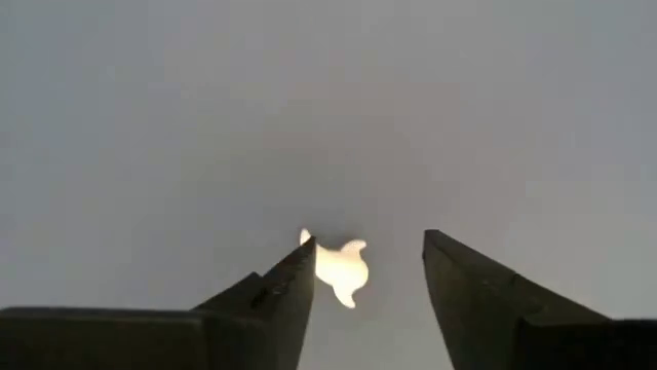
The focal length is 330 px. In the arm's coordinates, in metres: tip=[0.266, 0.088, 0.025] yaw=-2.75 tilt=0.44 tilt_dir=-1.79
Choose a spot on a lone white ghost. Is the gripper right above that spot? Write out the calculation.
Lone white ghost: at (342, 269)
Spot straight below the gripper: (332, 232)
Gap right in the image ≈ 0.003 m
Gap up in the image ≈ -0.015 m
Image right, in the arm's axes = (cos(yaw), sin(yaw)) = (cos(-2.75), sin(-2.75)) = (-0.924, -0.382)
Image up, in the arm's axes = (-sin(yaw), cos(yaw)) = (0.382, -0.924)
Move = gap right × image right + gap up × image up = 0.003 × (-0.924, -0.382) + (-0.015) × (0.382, -0.924) = (-0.009, 0.013) m
New position = tip + move = (0.266, 0.088) + (-0.009, 0.013) = (0.257, 0.101) m
Length of the move = √((-0.009)² + 0.013²) = 0.016 m
Lined up (within 0.02 m)? 0.016 < 0.02, so yes
